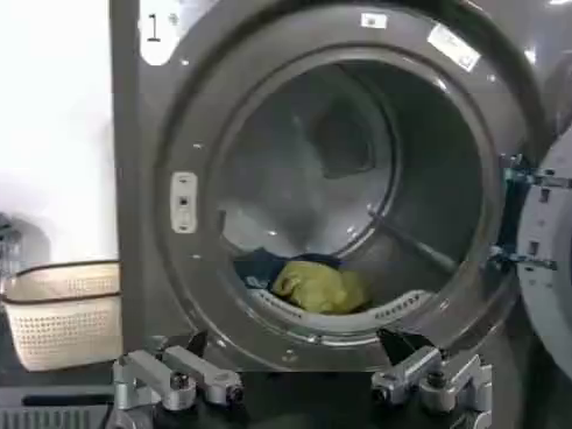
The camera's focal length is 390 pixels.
Between the point at (251, 178) and the lime garment located at (319, 287), the one closer to the camera is the lime garment located at (319, 287).
The point at (332, 132) appears at a camera distance of 7.6 inches.
From the viewpoint of this photo, the point at (309, 251) is 7.9 inches away.
The distance between the camera and the point at (154, 102) comes out to 3.0 inches.
The point at (242, 308) appears at a camera distance of 3.5 inches.
From the lens, the point at (40, 335) is about 6.0 inches away.
Taking depth into account, the lime garment located at (319, 287) and the point at (332, 132) are 3.3 inches apart.
A string stretched from the point at (40, 335) to the point at (421, 294) would measure 5.9 inches.
